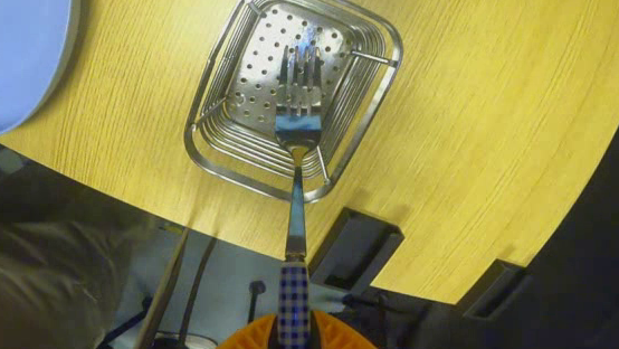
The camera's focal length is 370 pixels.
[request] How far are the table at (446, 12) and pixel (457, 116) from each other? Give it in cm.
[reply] 9.4
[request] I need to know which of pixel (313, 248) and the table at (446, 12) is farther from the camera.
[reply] pixel (313, 248)
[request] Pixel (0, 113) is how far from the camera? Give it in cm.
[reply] 22.4
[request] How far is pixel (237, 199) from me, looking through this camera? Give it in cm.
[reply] 29.1
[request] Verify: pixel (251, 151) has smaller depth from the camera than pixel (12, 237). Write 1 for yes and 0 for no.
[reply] 1
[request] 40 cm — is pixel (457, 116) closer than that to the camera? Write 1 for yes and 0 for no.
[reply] 1
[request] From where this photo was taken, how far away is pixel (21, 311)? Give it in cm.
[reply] 24.7
